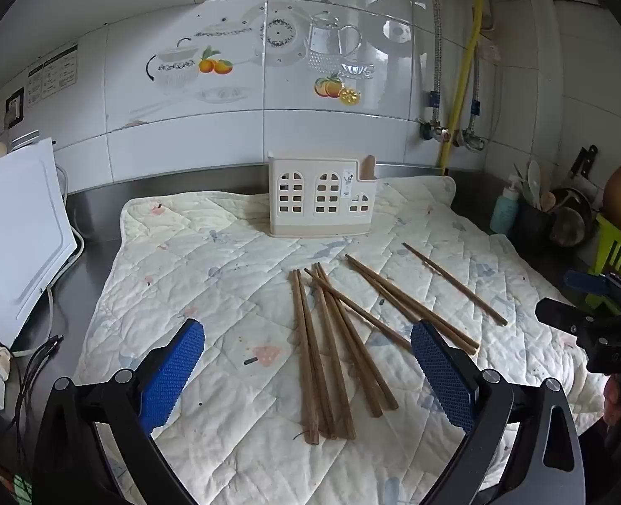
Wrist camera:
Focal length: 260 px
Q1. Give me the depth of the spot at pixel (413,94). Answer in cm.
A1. 47.8

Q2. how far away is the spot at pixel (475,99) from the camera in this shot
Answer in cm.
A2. 47.0

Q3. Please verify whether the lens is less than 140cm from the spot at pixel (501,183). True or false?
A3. true

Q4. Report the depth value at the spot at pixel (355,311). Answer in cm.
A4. 30.1

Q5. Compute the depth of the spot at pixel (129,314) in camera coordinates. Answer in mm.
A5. 263

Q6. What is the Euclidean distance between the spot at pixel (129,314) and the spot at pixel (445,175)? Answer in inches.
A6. 28.7

